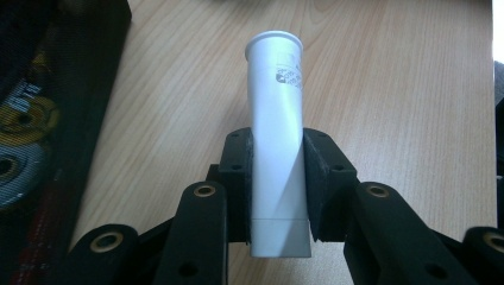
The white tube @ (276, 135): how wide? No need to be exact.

Close to 2 cm.

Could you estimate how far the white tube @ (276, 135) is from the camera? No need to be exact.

Approximately 10 cm.

